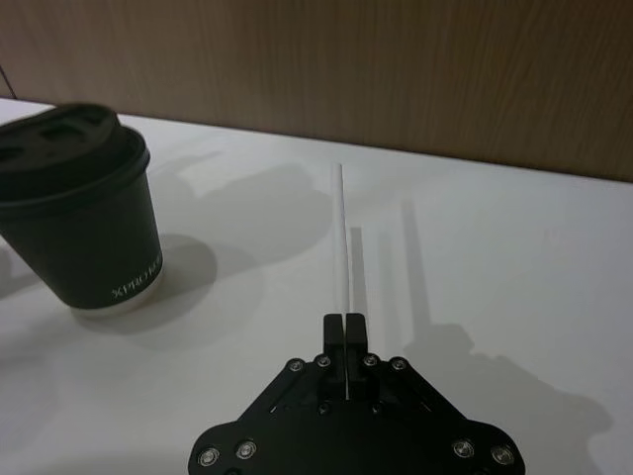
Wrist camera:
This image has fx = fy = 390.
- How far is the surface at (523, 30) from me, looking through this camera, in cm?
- Roughly 30.5cm.
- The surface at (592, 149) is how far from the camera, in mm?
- Roughly 342mm.
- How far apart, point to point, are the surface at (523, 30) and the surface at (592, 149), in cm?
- Roughly 12.4cm.
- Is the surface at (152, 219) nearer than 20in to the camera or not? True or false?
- True.
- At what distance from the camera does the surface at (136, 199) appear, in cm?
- Roughly 20.9cm.
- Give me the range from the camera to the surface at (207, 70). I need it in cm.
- Roughly 42.2cm.
